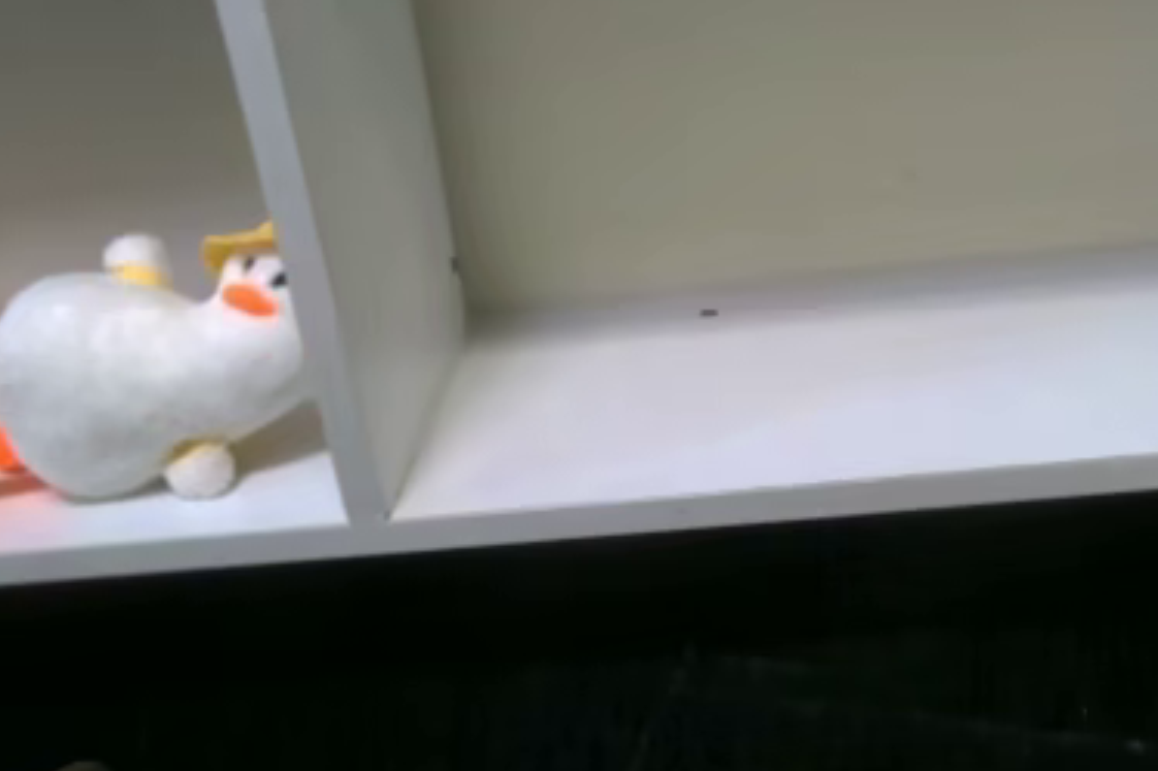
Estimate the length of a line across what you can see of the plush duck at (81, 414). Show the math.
Physical span: about 7.3 cm
Edges: (70, 275), (88, 498)
Apparent span = sqrt((88 - 70)^2 + (498 - 275)^2) = 224 px
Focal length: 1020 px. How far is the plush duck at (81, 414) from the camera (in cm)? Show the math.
Distance = focal length * physical span / apparent span = 1020 * 7.3 / 224 = 33.2 cm
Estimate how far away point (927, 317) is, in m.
0.412
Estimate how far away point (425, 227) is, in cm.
39.5
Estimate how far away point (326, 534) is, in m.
0.316
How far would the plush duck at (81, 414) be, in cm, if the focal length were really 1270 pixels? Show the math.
Distance = focal length * physical span / apparent span = 1270 * 7.3 / 224 = 41.4 cm
